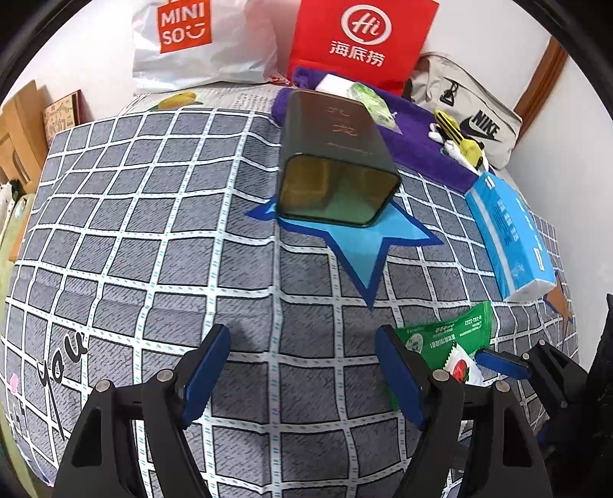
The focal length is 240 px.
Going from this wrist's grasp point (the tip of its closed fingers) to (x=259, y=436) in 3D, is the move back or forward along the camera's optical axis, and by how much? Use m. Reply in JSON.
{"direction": "back", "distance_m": 0.032}

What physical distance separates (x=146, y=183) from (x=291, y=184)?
0.13 meters

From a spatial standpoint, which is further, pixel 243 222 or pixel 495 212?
pixel 495 212

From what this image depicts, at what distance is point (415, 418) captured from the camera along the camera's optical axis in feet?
0.21

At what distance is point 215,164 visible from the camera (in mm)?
180

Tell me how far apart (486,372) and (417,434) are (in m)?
0.09

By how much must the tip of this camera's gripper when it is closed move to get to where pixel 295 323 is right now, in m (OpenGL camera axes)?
(-0.004, 0.001, -0.006)

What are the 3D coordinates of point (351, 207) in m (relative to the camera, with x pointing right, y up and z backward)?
(0.037, 0.044, -0.169)

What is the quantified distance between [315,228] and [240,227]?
0.188ft

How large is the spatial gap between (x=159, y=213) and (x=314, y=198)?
12.0 cm

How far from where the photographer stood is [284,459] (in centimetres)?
9.4

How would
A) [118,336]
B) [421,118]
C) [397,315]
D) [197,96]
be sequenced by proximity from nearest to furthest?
[118,336] → [397,315] → [197,96] → [421,118]

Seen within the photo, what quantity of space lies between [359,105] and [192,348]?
0.789 ft

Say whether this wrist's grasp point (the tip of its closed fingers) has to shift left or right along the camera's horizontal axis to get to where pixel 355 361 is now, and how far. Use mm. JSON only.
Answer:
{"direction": "right", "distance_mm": 33}

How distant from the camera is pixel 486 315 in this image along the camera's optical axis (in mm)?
150

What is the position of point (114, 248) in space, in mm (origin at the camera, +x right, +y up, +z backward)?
(-139, 13, -133)

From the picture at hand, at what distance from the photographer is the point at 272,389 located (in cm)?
11.0

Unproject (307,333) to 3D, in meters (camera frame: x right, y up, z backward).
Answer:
(0.003, -0.040, -0.136)

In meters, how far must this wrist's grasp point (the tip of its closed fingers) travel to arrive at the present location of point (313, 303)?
0.02

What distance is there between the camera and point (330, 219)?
7.16 inches

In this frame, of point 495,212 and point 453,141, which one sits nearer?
point 495,212

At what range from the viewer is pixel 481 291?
0.18 metres

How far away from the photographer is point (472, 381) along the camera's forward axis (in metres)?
0.13

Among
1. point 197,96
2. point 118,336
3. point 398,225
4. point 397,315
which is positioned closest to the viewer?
point 118,336

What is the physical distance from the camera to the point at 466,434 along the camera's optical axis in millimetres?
117

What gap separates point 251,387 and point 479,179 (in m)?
0.34

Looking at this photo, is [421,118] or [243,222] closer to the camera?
[243,222]
